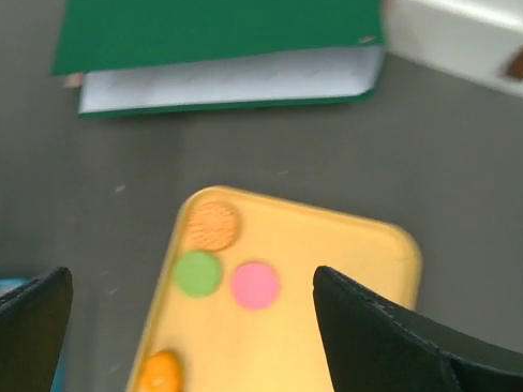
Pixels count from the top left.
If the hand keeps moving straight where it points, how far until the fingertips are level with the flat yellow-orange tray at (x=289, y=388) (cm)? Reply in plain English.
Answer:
Around 4 cm forward.
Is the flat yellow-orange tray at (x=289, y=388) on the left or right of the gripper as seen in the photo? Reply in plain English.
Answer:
Right, no doubt.
